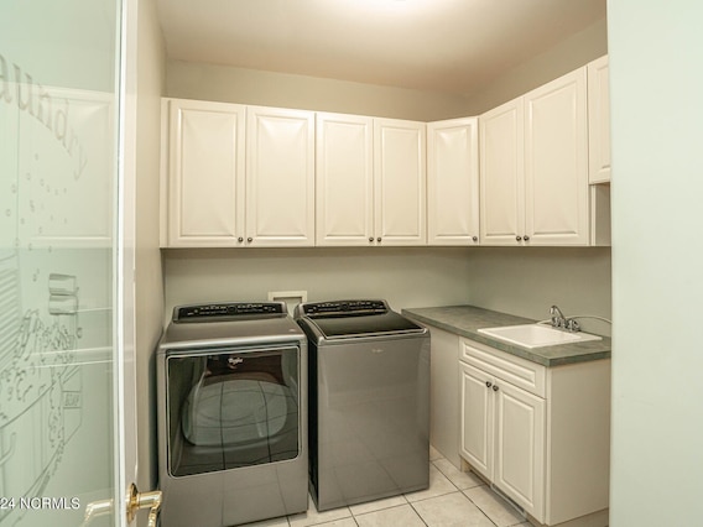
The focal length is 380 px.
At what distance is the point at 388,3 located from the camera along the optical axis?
6.46 ft

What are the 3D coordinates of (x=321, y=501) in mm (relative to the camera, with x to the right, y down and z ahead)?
(-161, 1295, 2090)

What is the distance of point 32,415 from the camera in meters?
0.30

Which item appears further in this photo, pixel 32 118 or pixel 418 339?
pixel 418 339

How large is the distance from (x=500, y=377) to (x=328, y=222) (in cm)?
142

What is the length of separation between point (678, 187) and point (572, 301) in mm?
1725

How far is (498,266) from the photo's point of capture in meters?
2.97

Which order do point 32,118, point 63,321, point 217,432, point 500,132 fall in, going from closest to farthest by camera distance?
point 32,118 < point 63,321 < point 217,432 < point 500,132

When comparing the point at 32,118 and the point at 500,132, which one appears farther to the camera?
the point at 500,132

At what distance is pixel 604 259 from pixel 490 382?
0.95m

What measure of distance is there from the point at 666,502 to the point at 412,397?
150cm

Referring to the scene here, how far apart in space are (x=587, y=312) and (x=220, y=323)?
2.16 metres

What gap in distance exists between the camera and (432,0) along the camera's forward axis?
1.95m

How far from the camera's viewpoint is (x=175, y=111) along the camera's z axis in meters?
2.30

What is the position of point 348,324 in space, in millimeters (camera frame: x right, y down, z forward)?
(-15, 373, 2338)

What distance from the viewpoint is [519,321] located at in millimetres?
2625

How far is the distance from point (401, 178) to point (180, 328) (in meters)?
1.73

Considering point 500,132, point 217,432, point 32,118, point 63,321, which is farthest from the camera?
point 500,132

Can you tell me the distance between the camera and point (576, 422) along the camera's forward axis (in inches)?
70.7

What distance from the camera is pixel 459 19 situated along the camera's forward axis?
2.13m

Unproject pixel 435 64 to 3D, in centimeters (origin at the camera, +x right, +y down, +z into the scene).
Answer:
(60, -141, 270)

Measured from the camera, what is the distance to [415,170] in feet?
9.06

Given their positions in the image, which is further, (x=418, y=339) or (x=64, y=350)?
(x=418, y=339)
